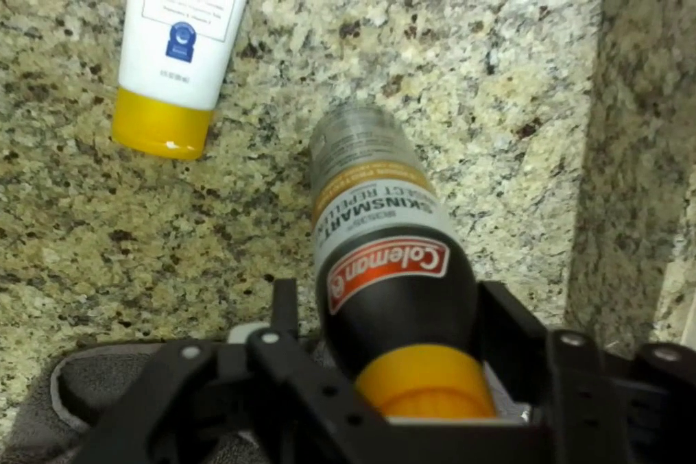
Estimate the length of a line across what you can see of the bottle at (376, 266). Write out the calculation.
Actual size ≈ 4.6 cm
Edge pixels: (315, 276), (464, 254)
Apparent size = √((464 − 315)² + (276 − 254)²) = 151 px
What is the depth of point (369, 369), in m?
0.13
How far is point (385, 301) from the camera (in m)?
0.14
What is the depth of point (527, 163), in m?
0.28
